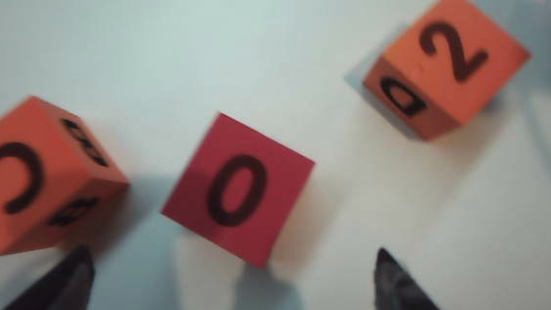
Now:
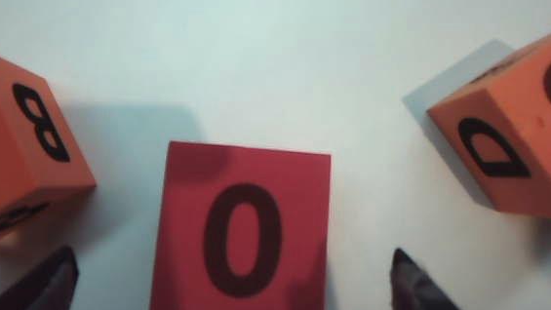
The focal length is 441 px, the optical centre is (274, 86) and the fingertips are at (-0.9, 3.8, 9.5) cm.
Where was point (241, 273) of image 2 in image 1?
[230, 210]
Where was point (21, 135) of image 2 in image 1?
[75, 148]
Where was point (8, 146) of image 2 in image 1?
[68, 155]
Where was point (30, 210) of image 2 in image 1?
[87, 204]
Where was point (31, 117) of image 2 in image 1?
[78, 138]
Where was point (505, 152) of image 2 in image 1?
[409, 95]
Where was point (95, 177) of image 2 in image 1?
[127, 179]
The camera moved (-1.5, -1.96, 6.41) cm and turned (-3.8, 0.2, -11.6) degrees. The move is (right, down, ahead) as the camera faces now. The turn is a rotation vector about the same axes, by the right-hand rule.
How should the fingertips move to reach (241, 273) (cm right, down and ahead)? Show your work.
In image 1: (230, 210)
Lens distortion: small
With the camera's turn undone = (230, 210) rotated by (3.8, -0.2, 11.6) degrees = (208, 168)
Shift in y = 168 - 273 = -105 px
Pixels from centre = 168 - 86 = 82 px
Depth = (focal length · move down - pixels from centre · move ahead) / shift = (441 · (-1.96) - 82 · 6.41) / (-105) = (-864.36 - 525.62) / (-105) = -1389.98 / (-105) = 13.2 cm
Right of the camera = (x - centre x) · depth / focal length = (241 - 274) · 13.2 / 441 = -1.0 cm
Down from the camera = (y - centre y) · depth / focal length = (273 - 86) · 13.2 / 441 = 5.6 cm
From the fingertips = (right, down, depth) - fingertips = (-1.0, 5.6, 13.2) - (-0.9, 3.8, 9.5) = (-0.1, 1.8, 3.7) cm
If I closed now, would that point be between the fingertips? no
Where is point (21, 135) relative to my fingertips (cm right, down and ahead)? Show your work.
In image 1: (75, 148)
Lens distortion: small
With the camera's turn undone = (75, 148) rotated by (3.8, -0.2, 11.6) degrees = (69, 77)
Shift in y = 77 - 135 = -58 px
Pixels from centre = 77 - 86 = -9 px
Depth = (focal length · move down - pixels from centre · move ahead) / shift = (441 · (-1.96) - (-9) · 6.41) / (-58) = (-864.36 - (-57.69)) / (-58) = -806.67 / (-58) = 13.9 cm
Right of the camera = (x - centre x) · depth / focal length = (21 - 274) · 13.9 / 441 = -8.0 cm
Down from the camera = (y - centre y) · depth / focal length = (135 - 86) · 13.9 / 441 = 1.5 cm
From the fingertips = (right, down, depth) - fingertips = (-8.0, 1.5, 13.9) - (-0.9, 3.8, 9.5) = (-7.1, -2.3, 4.4) cm
If I closed now, would that point be between the fingertips? no
